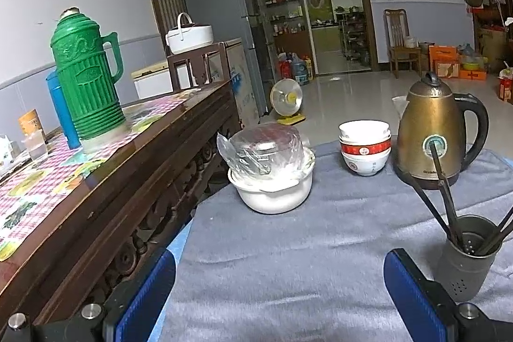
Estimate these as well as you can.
Question: For the dark wooden sideboard at (132, 203), the stationary target, which direction must the gold kettle at (433, 114) be moved horizontally in the image?
Answer: left

Question: Horizontal direction for moving the thin dark utensil at (456, 237) to the dark wooden sideboard at (132, 203)? (left/right)
Answer: left

Question: To get to the plastic-wrapped lid at (271, 150) in this view, which way must the dark wooden sideboard at (132, 203) slide, left or right?
Answer: right

Question: which direction does the dark grey utensil holder at (461, 274) need to be dragged to reach the dark wooden sideboard at (132, 203), right or left?
Answer: left

Question: is the dark wooden sideboard at (132, 203) down or up from the plastic-wrapped lid at (271, 150) in the frame
Answer: down

